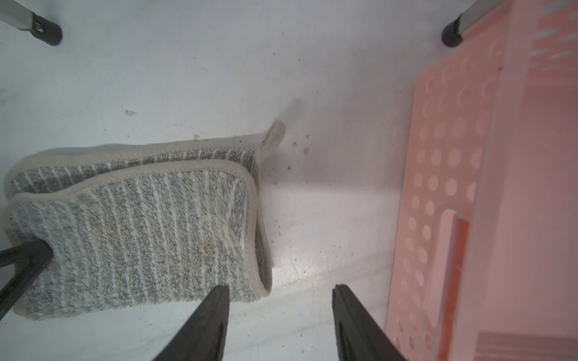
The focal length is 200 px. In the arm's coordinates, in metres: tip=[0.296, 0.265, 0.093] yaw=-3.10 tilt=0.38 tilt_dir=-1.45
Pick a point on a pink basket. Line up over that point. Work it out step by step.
Pink basket: pixel (516, 191)
Spot straight below the gripper: (287, 237)
Offset right in the image: about 0.182 m
Offset up in the image: about 0.038 m
Image right, in the arm's axes = (cos(yaw), sin(yaw)) = (cos(-3.10), sin(-3.10)) = (-0.999, -0.042)
Image up, in the arm's axes = (-sin(yaw), cos(yaw)) = (0.042, -0.999)
Move = offset right * image right + offset up * image up = 0.182 * (-0.999, -0.042) + 0.038 * (0.042, -0.999) = (-0.180, -0.046) m
Goal = tip + move = (0.296, 0.265) + (-0.180, -0.046) = (0.116, 0.219) m
Length of the move = sqrt((-0.180)^2 + (-0.046)^2) = 0.186 m
Lined up to begin with (within 0.02 m)? 0.186 >= 0.02, so no
